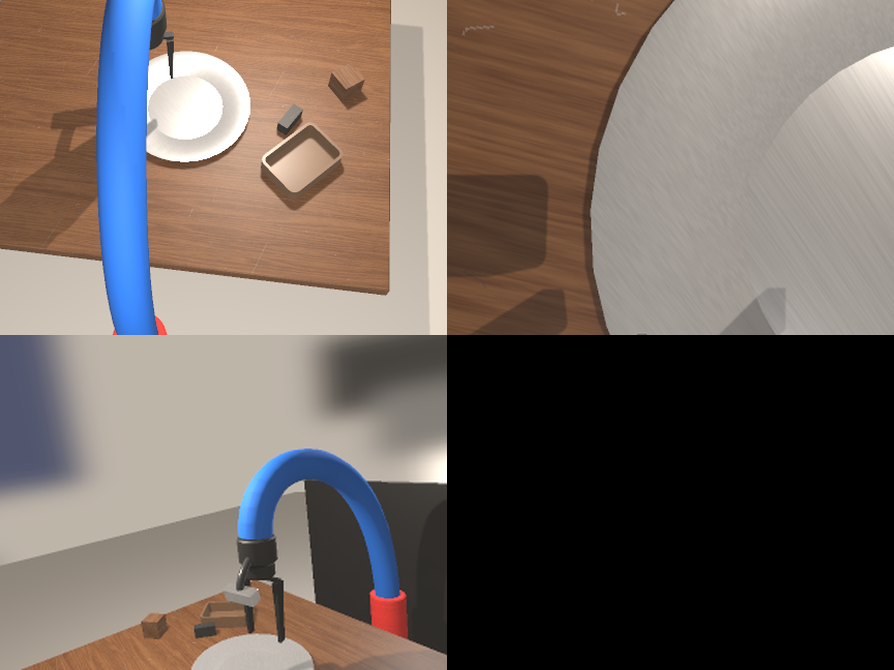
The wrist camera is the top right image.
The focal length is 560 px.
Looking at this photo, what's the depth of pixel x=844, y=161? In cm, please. approx. 19.6 cm
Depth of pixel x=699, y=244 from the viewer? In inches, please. approx. 8.1 in
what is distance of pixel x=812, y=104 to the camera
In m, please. approx. 0.194 m
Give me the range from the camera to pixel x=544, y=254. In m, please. approx. 0.226 m
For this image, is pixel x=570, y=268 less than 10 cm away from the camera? no
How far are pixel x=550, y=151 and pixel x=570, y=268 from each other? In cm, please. approx. 4.6 cm
